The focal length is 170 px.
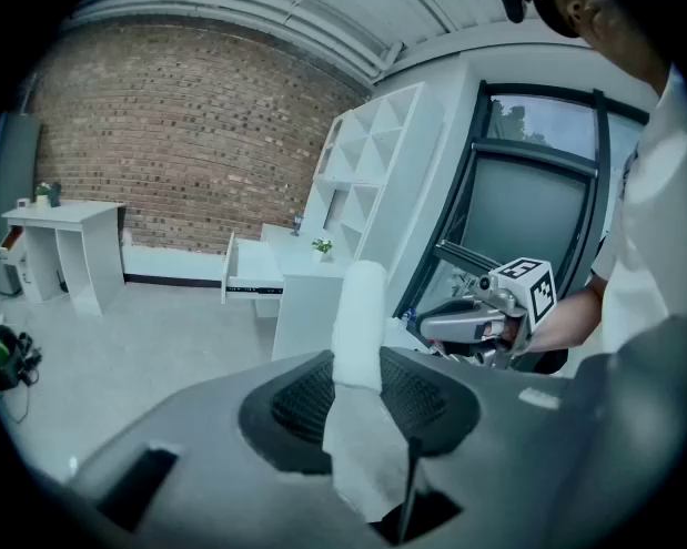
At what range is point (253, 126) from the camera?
1044 millimetres

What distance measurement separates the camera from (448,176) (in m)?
0.901

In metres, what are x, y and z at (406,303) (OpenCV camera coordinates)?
(0.506, 0.234, 1.280)

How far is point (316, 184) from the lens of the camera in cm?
147.1

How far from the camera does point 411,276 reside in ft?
3.913

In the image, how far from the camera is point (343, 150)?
1165 millimetres

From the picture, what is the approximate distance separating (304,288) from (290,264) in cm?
14.4

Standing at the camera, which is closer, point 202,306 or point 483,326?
point 483,326

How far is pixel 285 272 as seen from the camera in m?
0.711

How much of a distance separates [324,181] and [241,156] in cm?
77.4

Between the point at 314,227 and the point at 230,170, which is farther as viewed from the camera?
the point at 314,227

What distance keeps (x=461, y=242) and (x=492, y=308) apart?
4.010ft

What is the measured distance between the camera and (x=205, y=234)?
1276 mm

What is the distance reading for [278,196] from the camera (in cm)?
147.3

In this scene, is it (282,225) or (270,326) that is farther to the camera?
(282,225)

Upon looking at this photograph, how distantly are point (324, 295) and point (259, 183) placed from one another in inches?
49.13

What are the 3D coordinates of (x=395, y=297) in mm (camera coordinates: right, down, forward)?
(391, 176, 1214)

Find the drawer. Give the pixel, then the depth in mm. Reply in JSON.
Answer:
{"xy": [253, 268], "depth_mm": 881}
